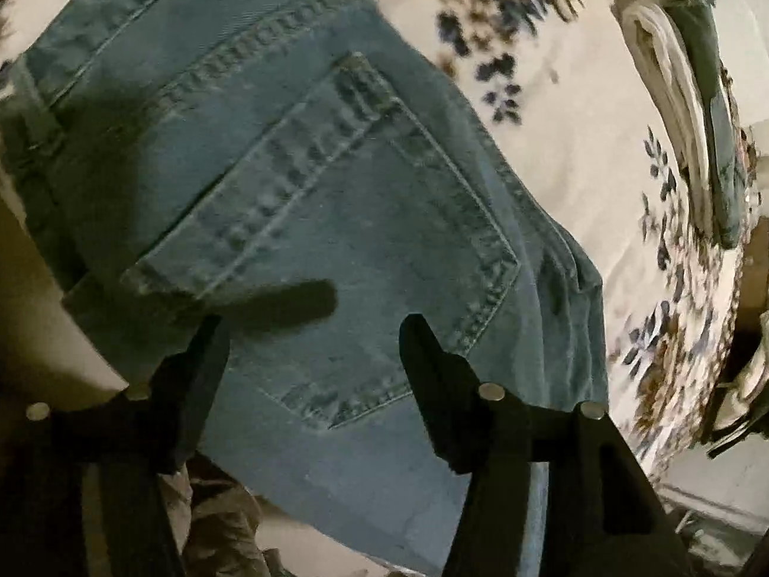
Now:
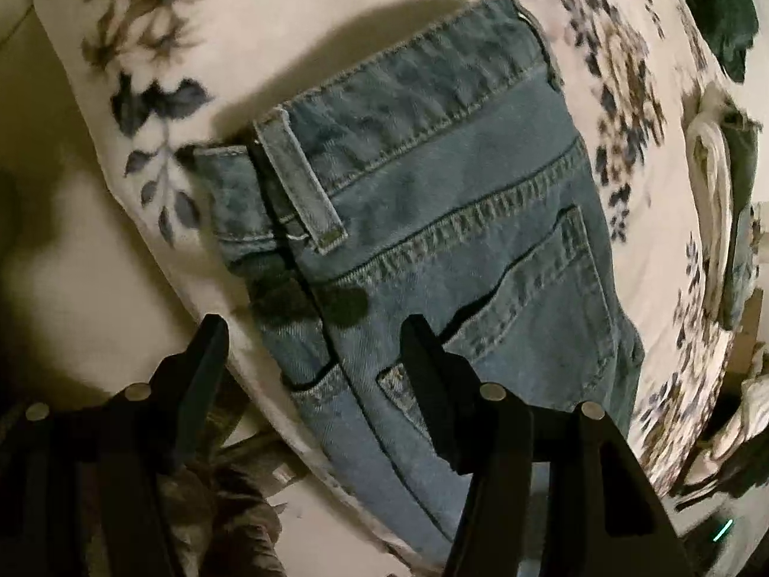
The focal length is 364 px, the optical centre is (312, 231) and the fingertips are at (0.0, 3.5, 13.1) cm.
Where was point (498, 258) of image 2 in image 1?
[231, 128]
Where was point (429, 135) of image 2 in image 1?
[123, 28]
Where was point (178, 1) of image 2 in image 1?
[5, 5]
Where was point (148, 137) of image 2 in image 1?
out of view
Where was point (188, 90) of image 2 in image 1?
[5, 68]
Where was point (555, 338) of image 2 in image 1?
[388, 232]
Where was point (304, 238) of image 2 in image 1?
[36, 148]
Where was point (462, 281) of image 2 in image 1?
[190, 162]
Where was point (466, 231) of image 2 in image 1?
[178, 104]
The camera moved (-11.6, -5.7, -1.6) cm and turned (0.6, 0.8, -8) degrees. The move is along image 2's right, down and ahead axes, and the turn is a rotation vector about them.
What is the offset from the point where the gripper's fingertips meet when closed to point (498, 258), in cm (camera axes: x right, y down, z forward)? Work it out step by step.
Match in image 1: (231, 128)
Lens distortion: too large to triangulate
Depth by eye ≈ 15.5 cm
Right of the camera ≈ 8.8 cm
Down from the camera ≈ 1.3 cm
Offset = (right, down, depth) - fingertips = (8.8, 1.3, 15.5) - (0.0, 3.5, 13.1) = (8.8, -2.2, 2.4) cm
Between the fingers? no
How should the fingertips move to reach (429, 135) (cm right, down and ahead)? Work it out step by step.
Match in image 1: (123, 28)
Lens distortion: too large to triangulate
Depth by eye ≈ 13.7 cm
Right of the camera ≈ 4.7 cm
Down from the camera ≈ -3.9 cm
Offset = (right, down, depth) - fingertips = (4.7, -3.9, 13.7) - (0.0, 3.5, 13.1) = (4.7, -7.4, 0.6) cm
Between the fingers? no
